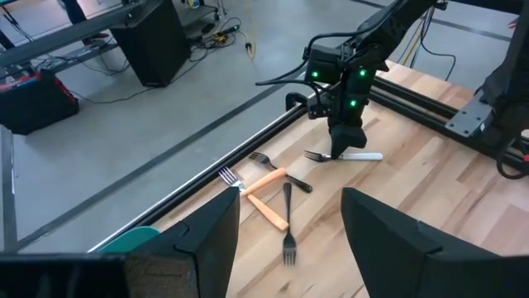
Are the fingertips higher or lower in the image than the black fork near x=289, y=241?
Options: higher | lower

higher

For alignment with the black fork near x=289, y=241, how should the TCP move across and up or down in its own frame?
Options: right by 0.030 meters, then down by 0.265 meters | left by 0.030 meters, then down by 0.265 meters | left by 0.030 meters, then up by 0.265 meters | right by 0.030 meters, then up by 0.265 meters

right by 0.030 meters, then down by 0.265 meters

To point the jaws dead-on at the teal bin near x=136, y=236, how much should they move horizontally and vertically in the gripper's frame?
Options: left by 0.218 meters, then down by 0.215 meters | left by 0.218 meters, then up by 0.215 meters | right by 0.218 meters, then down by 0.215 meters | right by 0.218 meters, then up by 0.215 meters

left by 0.218 meters, then down by 0.215 meters

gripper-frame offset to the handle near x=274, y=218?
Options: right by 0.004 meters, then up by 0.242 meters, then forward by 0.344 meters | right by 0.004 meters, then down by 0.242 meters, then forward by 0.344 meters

right by 0.004 meters, then down by 0.242 meters, then forward by 0.344 meters

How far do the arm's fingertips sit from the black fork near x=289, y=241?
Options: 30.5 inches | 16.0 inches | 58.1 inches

16.0 inches

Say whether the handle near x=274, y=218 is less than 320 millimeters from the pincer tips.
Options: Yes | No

No

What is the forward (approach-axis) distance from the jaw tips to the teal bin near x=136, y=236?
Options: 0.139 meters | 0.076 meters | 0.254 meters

0.254 meters

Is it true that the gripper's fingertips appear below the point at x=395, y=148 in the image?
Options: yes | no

yes

